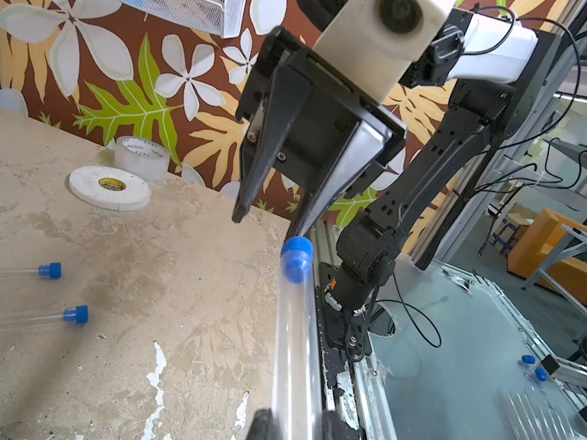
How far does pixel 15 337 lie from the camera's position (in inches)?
11.93

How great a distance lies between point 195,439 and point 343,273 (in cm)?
30.4

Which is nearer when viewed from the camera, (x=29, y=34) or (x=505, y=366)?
(x=505, y=366)

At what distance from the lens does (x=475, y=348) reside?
61.8cm

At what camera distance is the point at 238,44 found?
673 millimetres

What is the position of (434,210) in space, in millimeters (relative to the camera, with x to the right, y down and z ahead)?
(347, -18, 812)

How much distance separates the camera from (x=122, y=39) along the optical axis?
674mm

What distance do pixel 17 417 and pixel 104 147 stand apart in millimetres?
546

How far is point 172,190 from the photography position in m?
0.654

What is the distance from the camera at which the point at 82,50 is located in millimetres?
684

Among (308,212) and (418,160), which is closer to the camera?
(308,212)

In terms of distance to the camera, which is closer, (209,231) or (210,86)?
(209,231)

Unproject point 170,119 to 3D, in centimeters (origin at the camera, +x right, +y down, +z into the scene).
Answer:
(-26.5, -20.0, 73.5)

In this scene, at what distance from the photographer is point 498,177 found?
74.7cm

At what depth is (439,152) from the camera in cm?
47.1

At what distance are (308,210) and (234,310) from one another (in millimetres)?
313

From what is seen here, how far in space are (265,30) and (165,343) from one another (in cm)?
56.0

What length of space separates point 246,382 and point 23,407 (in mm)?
197

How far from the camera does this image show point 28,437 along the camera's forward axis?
24.4 cm

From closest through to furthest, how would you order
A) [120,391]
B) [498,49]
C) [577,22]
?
1. [120,391]
2. [498,49]
3. [577,22]

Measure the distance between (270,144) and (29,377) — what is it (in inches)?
11.56

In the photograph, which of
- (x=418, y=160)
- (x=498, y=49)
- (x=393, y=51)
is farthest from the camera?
(x=418, y=160)

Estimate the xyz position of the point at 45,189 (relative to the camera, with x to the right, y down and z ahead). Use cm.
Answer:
(-37.0, -4.0, 50.1)
